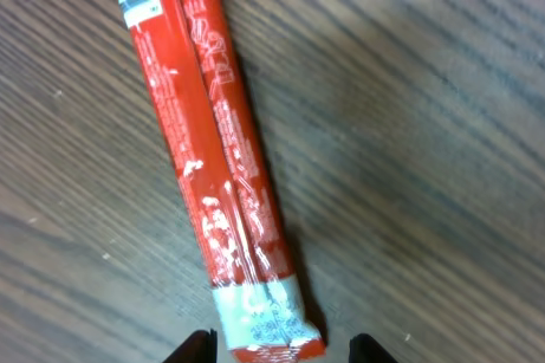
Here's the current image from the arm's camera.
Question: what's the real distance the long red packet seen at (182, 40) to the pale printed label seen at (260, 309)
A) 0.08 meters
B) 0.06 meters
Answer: A) 0.08 meters

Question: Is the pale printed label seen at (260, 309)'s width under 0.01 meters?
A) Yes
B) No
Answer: B) No

